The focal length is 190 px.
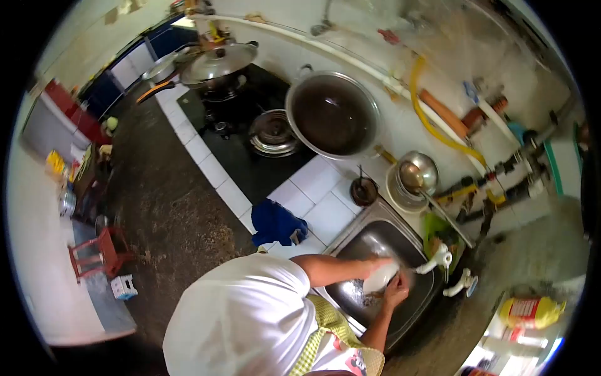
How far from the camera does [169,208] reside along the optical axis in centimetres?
137.2

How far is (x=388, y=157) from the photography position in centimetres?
69.4

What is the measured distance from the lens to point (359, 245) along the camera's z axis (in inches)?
29.36

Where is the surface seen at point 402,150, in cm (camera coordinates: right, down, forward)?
(37.3, -16.8, 63.9)

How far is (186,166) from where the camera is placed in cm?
160.5

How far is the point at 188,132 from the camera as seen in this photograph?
74.3 cm

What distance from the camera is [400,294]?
17.48 inches

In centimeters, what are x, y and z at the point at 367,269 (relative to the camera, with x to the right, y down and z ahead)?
(18.5, 21.0, 49.5)

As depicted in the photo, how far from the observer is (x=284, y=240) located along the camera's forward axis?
623 millimetres

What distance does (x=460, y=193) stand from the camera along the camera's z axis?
1.573ft

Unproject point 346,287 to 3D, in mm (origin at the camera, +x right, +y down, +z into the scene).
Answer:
(185, 383, 722)

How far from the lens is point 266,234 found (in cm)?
63.7
